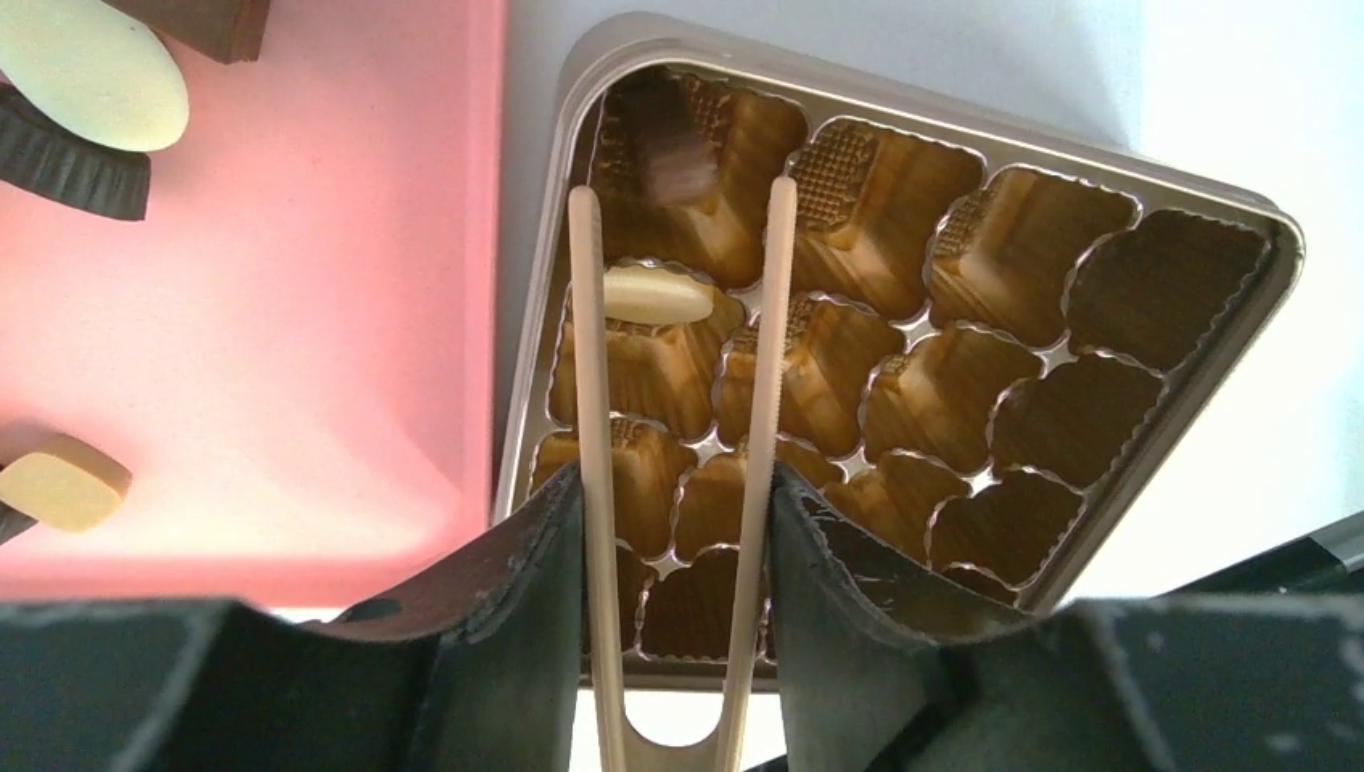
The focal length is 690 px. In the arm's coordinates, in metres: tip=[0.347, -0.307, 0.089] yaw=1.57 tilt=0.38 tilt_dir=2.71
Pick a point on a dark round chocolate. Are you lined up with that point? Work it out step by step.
Dark round chocolate: at (78, 172)
Spot straight below the gripper: (646, 347)
Gap right in the picture ≈ -0.123 m
Gap up in the picture ≈ 0.056 m
Picture right, in the arm's axes = (cos(yaw), sin(yaw)) = (cos(1.57), sin(1.57)) = (0.001, 1.000)
Picture up, in the arm's axes = (-sin(yaw), cos(yaw)) = (-1.000, 0.001)
Move = gap right * picture right + gap up * picture up = -0.123 * (0.001, 1.000) + 0.056 * (-1.000, 0.001) = (-0.056, -0.123) m
Goal = tip + move = (0.347, -0.307) + (-0.056, -0.123) = (0.291, -0.430) m
Distance to move = sqrt((-0.056)^2 + (-0.123)^2) = 0.135 m
Lined up (within 0.02 m)? 0.135 >= 0.02, so no
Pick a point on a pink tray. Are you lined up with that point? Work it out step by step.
Pink tray: at (248, 336)
Spot straight below the gripper: (646, 347)
Gap right in the picture ≈ -0.111 m
Gap up in the picture ≈ 0.006 m
Picture right, in the arm's axes = (cos(yaw), sin(yaw)) = (cos(1.57), sin(1.57)) = (0.001, 1.000)
Picture up, in the arm's axes = (-sin(yaw), cos(yaw)) = (-1.000, 0.001)
Move = gap right * picture right + gap up * picture up = -0.111 * (0.001, 1.000) + 0.006 * (-1.000, 0.001) = (-0.006, -0.111) m
Goal = tip + move = (0.347, -0.307) + (-0.006, -0.111) = (0.341, -0.418) m
Distance to move = sqrt((-0.006)^2 + (-0.111)^2) = 0.111 m
Lined up (within 0.02 m)? 0.111 >= 0.02, so no
